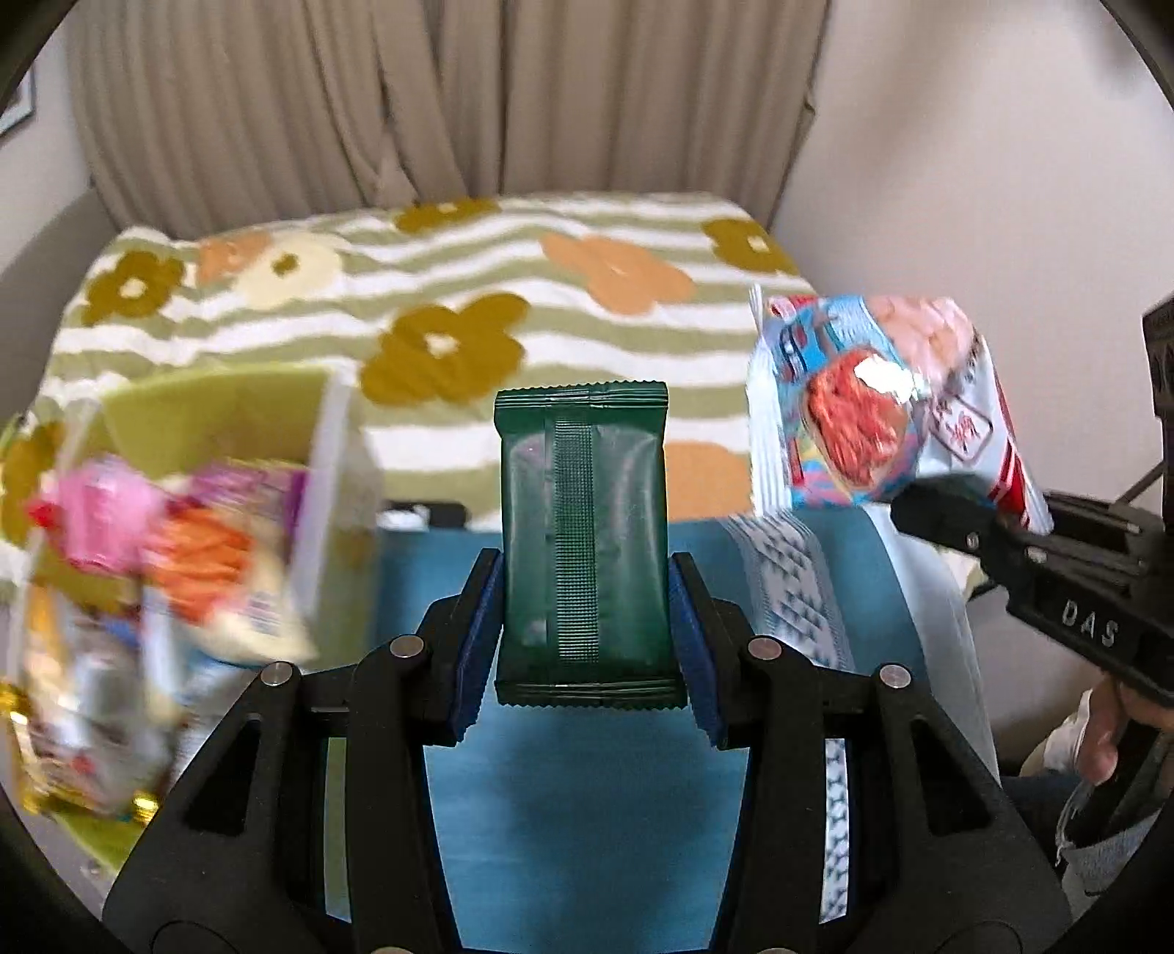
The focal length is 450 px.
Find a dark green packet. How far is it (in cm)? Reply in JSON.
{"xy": [585, 514], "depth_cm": 11.8}
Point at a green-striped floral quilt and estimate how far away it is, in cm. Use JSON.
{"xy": [442, 306], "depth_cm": 71.6}
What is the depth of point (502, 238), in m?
0.823
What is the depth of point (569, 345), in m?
0.644
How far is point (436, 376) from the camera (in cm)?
61.3
